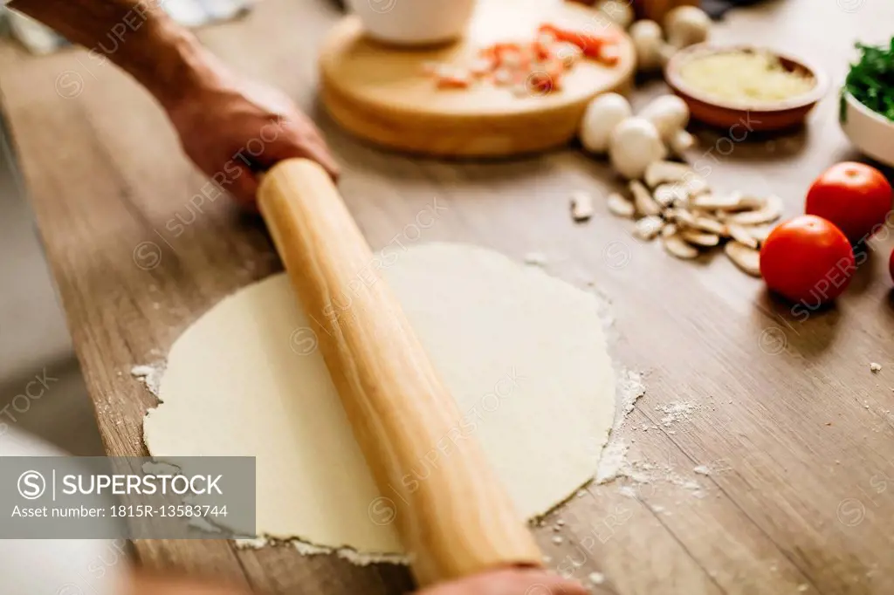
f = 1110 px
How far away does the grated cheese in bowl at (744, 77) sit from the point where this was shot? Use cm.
Somewhere near 98.0 centimeters.
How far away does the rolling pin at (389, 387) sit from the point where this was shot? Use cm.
Somewhere near 65.9 centimeters.
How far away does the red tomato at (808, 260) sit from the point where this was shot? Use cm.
Somewhere near 76.7 centimeters.
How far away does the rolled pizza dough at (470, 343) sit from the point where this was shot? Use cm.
Somewhere near 76.0 centimeters.
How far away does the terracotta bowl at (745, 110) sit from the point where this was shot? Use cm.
Somewhere near 94.0 centimeters.
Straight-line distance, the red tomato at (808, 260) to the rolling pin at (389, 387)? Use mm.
Around 312 millimeters, point to point.
